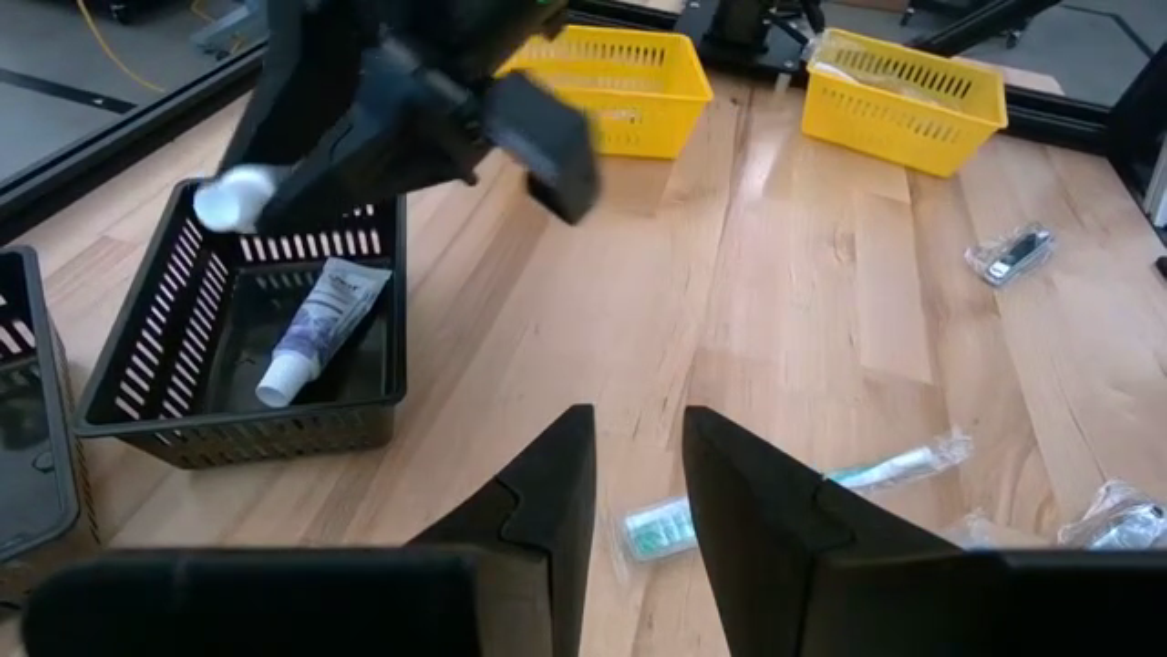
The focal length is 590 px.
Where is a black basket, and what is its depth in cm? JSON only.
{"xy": [221, 289], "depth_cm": 30.9}
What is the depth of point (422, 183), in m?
0.232
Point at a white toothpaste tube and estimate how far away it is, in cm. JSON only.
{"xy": [341, 298], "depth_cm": 30.3}
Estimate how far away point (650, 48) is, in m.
0.493
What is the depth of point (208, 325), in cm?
29.1
